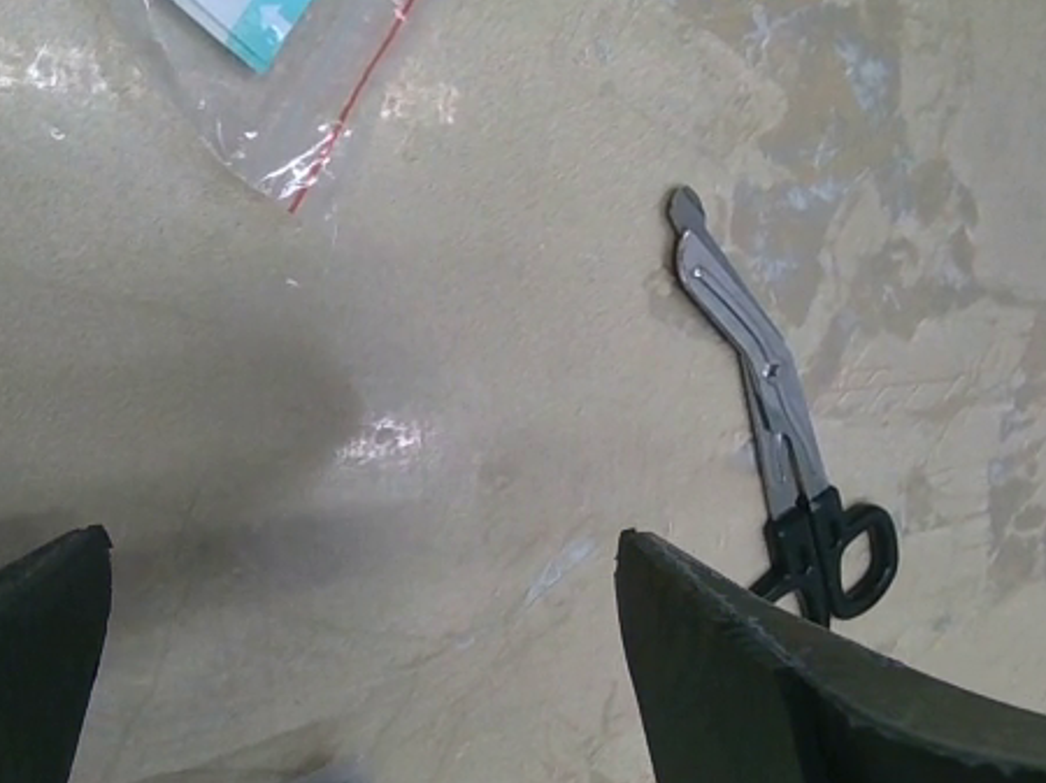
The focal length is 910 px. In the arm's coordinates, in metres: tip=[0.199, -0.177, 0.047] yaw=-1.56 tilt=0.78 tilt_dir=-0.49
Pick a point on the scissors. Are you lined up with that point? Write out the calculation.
Scissors: at (810, 526)
Spot straight below the gripper: (285, 492)
Gap right in the picture ≈ 0.151 m
Gap up in the picture ≈ -0.027 m
Picture right, in the arm's axes = (cos(yaw), sin(yaw)) = (cos(-1.56), sin(-1.56)) = (0.011, -1.000)
Picture up, in the arm's axes = (-sin(yaw), cos(yaw)) = (1.000, 0.011)
Move = gap right * picture right + gap up * picture up = 0.151 * (0.011, -1.000) + (-0.027) * (1.000, 0.011) = (-0.025, -0.151) m
Goal = tip + move = (0.199, -0.177) + (-0.025, -0.151) = (0.174, -0.328) m
Distance to move = sqrt((-0.025)^2 + (-0.151)^2) = 0.153 m
Lined up (within 0.02 m)? 0.153 >= 0.02, so no
